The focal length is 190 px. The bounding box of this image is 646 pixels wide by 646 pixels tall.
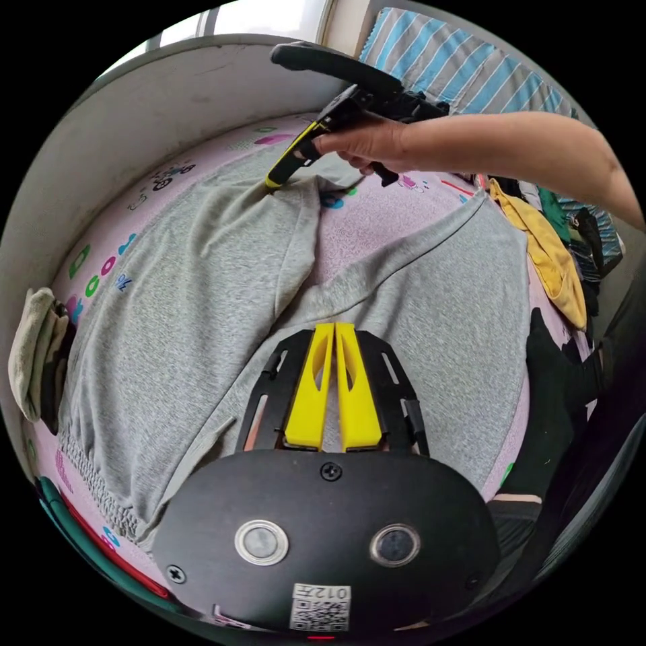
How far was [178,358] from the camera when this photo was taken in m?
0.160

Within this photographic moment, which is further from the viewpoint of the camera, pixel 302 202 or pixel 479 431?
pixel 302 202

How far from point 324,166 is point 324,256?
0.895 ft

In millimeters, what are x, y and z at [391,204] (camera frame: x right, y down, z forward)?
(127, -239, 302)

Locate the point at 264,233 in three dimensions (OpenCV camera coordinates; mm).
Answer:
(-83, -130, 229)

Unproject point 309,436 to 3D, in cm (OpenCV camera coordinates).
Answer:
(-0.6, 3.9, 6.3)

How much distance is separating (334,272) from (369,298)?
2.09 inches

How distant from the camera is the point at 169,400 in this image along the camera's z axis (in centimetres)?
14.2

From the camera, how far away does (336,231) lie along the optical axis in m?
0.249

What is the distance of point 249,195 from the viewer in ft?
0.811

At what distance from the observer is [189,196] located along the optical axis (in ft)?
0.837

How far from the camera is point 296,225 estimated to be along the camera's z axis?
23.5 centimetres

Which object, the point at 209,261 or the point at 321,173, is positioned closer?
the point at 209,261

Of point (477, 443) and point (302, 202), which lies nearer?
point (477, 443)

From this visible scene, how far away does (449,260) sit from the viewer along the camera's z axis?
26.7 centimetres

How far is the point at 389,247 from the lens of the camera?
0.245 m

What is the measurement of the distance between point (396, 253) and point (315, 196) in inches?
5.94

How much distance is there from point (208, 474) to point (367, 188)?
1.434 feet

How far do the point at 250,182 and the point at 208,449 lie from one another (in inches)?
15.84

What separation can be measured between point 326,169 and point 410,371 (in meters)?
0.407

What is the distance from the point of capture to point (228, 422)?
0.472 feet
